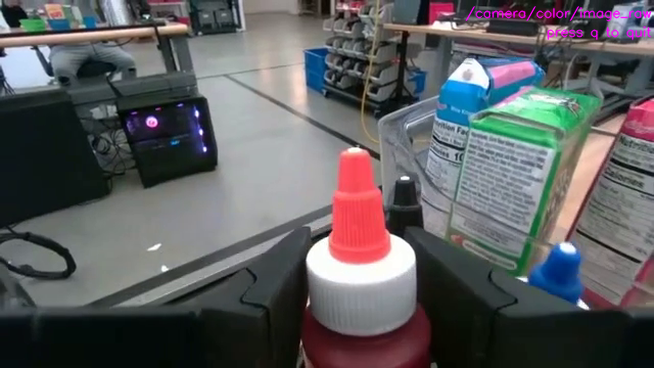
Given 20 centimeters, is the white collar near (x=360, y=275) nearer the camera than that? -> yes
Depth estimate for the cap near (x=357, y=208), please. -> 7.7 centimeters
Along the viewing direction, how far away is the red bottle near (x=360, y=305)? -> 7.4 centimeters
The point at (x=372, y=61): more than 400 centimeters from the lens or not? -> no
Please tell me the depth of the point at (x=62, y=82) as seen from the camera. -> 215.1 centimeters
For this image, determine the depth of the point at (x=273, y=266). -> 7.7 centimeters
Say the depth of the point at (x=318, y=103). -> 334.1 centimeters
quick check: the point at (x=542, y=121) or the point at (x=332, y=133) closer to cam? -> the point at (x=542, y=121)
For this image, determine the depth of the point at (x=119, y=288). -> 133.2 centimeters
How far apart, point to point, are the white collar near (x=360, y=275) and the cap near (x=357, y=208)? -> 1.5 centimeters
